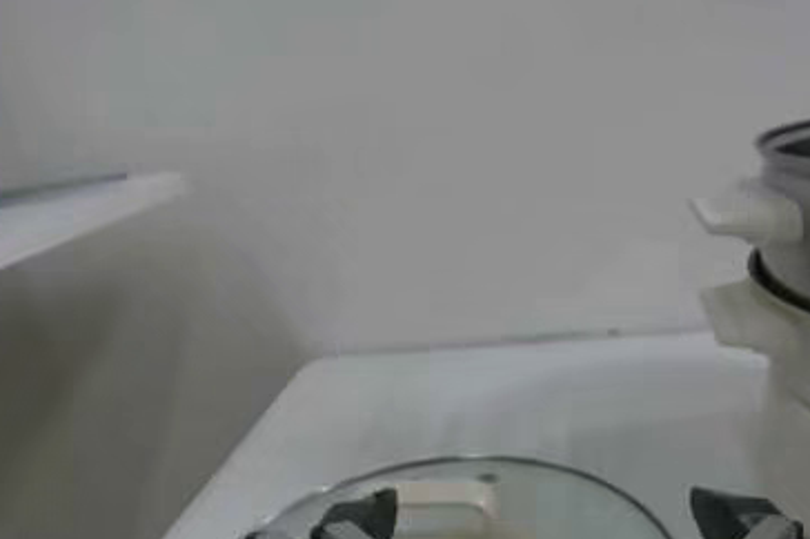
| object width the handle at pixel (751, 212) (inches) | 2 |
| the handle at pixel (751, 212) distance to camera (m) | 0.36 |
